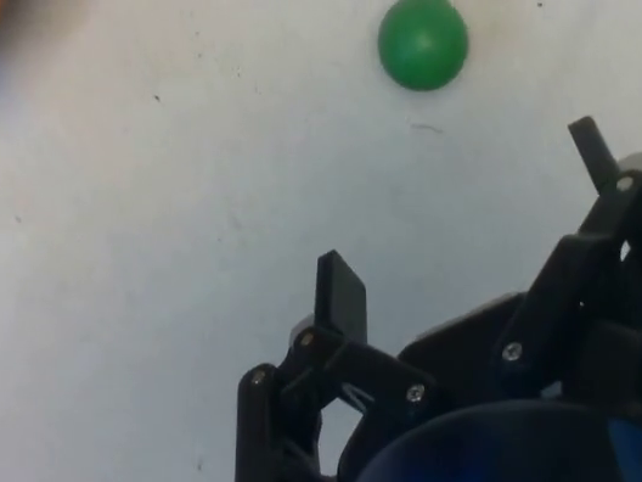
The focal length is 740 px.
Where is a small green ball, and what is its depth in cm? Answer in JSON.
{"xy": [423, 41], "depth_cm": 34.1}
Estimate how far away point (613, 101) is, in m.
0.398
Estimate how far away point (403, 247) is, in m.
0.461
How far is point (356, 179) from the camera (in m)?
0.432
